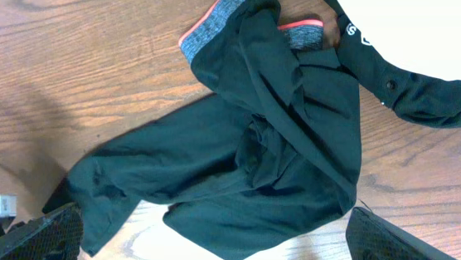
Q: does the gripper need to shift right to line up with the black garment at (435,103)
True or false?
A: True.
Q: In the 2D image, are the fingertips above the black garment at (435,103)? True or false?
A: False.
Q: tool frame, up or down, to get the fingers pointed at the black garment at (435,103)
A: down
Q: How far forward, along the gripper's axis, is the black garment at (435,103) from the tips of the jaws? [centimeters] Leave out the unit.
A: 24.0
